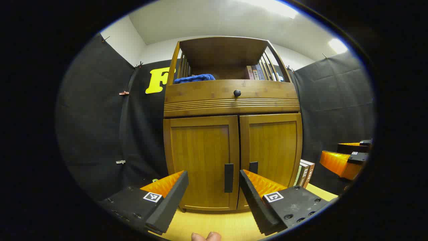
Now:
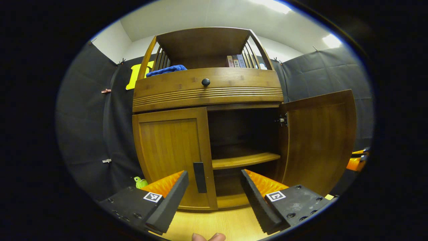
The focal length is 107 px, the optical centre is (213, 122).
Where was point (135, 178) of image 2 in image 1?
[154, 180]
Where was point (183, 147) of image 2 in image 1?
[214, 151]
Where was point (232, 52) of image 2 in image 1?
[251, 61]
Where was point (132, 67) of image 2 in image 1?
[151, 71]
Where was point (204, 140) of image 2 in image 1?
[234, 144]
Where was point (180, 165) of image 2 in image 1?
[210, 168]
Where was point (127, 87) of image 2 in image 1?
[146, 91]
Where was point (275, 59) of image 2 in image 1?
[288, 67]
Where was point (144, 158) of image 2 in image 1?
[173, 161]
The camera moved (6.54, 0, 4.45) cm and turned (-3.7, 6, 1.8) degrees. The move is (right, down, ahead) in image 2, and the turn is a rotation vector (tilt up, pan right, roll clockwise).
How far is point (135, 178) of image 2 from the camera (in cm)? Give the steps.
Same point in image 1: (154, 180)
Lens distortion: too large to triangulate
Estimated depth ≈ 41.4 cm
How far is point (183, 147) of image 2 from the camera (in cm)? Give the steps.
Same point in image 1: (214, 151)
Lens distortion: too large to triangulate
Estimated depth ≈ 32.6 cm
